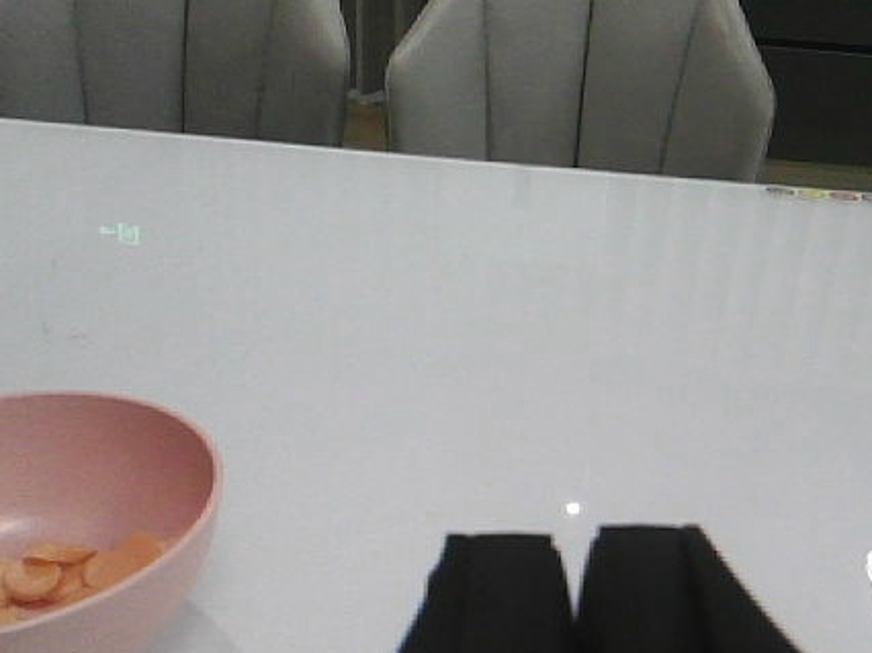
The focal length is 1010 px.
[request] If we only count the gripper's forward direction, how far is the bowl @ (x=13, y=471) from the fingertips? No need to be exact.
[reply] 24cm
[request] Relative to the gripper, how far over to the left or right is the bowl @ (x=13, y=471)? No need to be exact.
[reply] 20cm to the left
